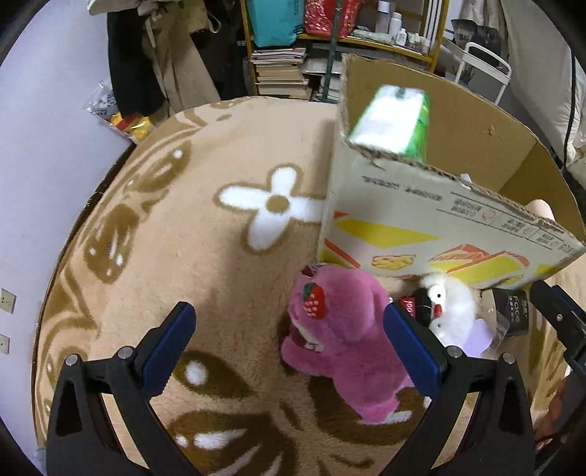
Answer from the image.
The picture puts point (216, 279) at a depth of 16.7 centimeters.
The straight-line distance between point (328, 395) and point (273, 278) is 9.6 centimeters.
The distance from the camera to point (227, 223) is 19.0 centimeters.
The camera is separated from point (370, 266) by 14.9 centimeters.
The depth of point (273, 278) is 16.6 centimeters.
